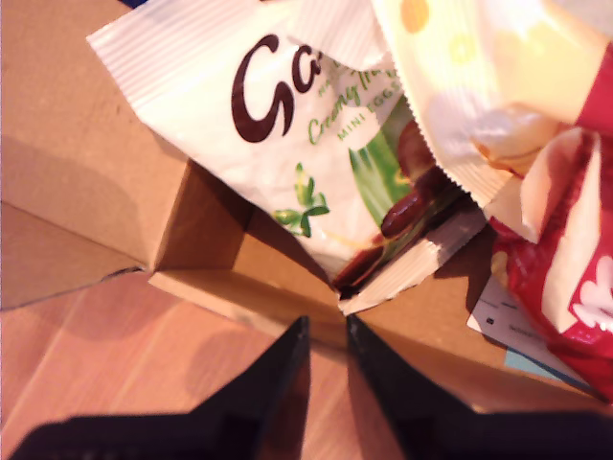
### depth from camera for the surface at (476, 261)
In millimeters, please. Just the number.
180

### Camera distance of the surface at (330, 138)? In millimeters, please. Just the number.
133

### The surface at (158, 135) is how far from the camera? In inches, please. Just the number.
5.3

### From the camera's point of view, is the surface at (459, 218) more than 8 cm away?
Yes

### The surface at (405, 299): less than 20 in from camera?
Yes

